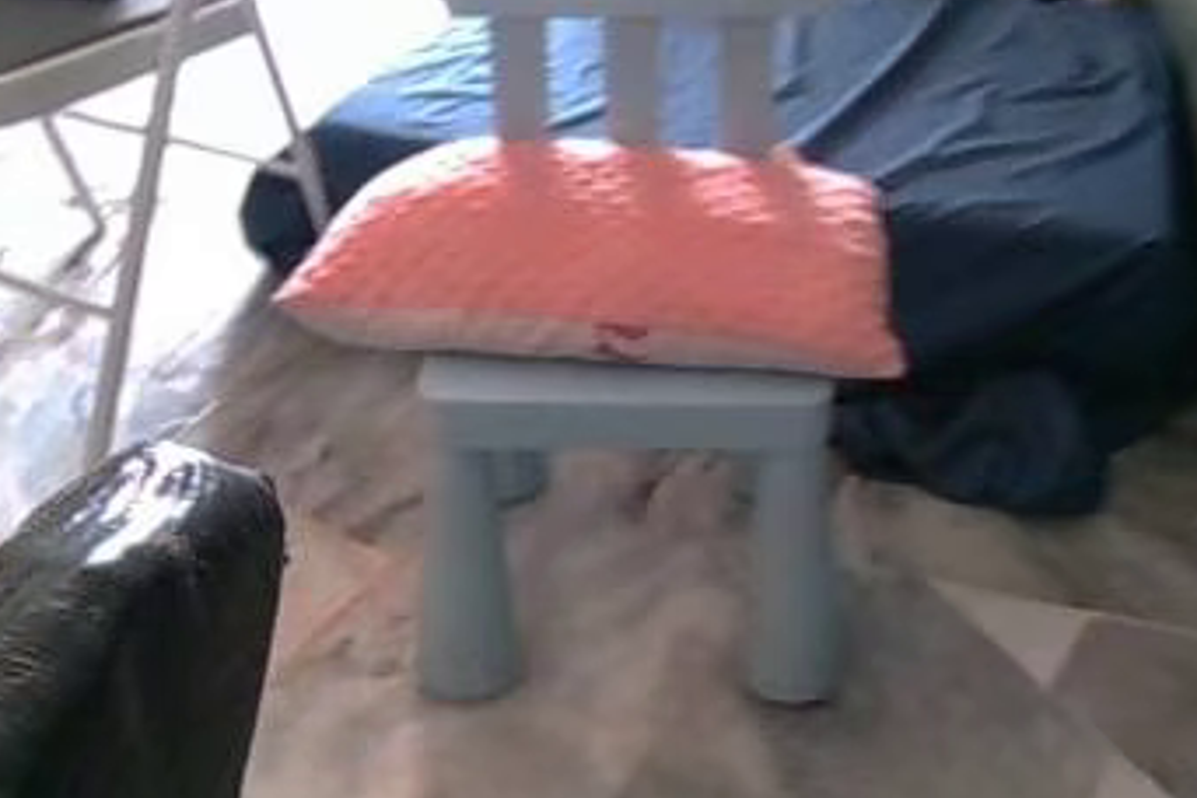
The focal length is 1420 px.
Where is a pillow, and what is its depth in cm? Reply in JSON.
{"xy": [502, 246], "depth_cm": 101.4}
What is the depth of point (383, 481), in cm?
135.0
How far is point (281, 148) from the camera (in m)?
1.490
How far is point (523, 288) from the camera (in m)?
0.992
